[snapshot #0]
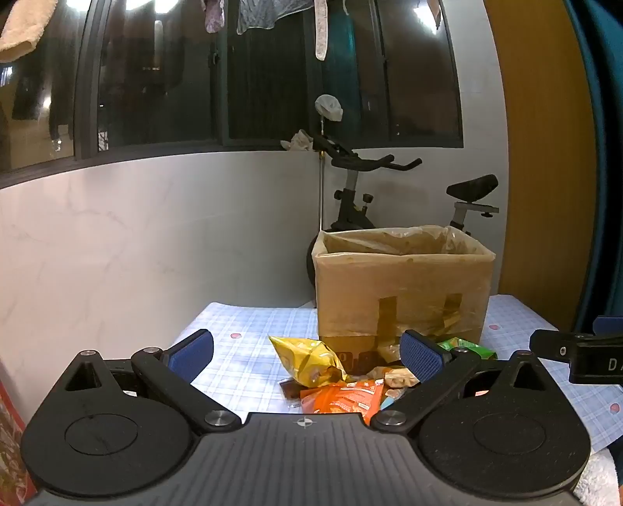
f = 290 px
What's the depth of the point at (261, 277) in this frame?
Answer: approx. 1.473m
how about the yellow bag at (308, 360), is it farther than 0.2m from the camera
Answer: yes
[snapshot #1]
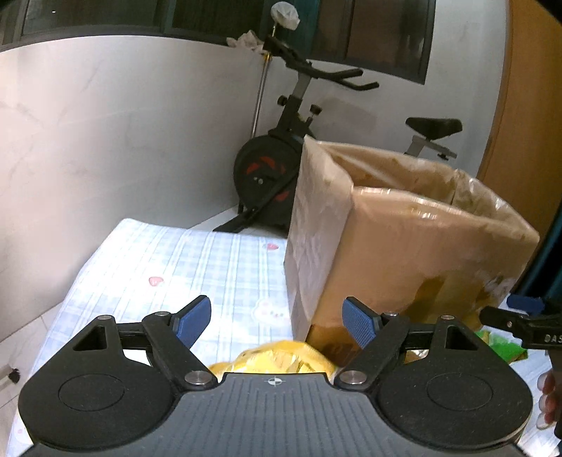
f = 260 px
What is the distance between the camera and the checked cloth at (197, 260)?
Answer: approx. 0.430m
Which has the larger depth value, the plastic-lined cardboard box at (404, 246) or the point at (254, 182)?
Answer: the point at (254, 182)
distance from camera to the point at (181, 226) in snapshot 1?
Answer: approx. 1.285m
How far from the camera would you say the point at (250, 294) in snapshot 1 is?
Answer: approx. 0.382m
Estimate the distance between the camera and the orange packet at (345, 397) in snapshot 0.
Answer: approx. 0.355m
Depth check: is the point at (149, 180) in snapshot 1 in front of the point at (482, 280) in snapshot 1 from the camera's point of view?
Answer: no
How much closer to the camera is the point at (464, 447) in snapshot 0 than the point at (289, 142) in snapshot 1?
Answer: 1.104m
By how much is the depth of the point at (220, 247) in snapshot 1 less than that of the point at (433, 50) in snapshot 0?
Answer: 0.660m
